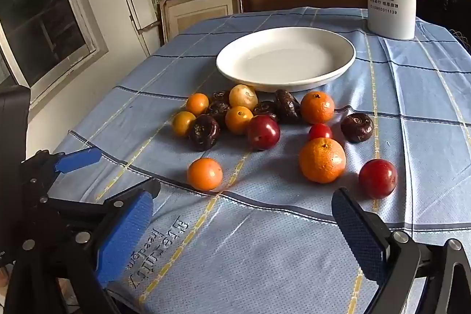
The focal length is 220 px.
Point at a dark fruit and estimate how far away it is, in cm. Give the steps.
Location: (204, 131)
Edges: (190, 140), (218, 123)
Apparent size = √((218 − 190)² + (140 − 123)²) = 33 px
Real size ≈ 4.2 cm
Distance = focal length × real size / apparent size = 220 × 4.2 / 33 = 28.0 cm
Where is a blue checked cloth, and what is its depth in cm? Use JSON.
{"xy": [254, 267], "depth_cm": 16.3}
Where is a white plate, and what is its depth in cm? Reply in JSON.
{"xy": [293, 59], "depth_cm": 41.9}
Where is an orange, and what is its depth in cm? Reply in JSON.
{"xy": [321, 159], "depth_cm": 19.9}
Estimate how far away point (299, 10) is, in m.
0.702
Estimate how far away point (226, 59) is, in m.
0.428
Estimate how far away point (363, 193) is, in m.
0.192
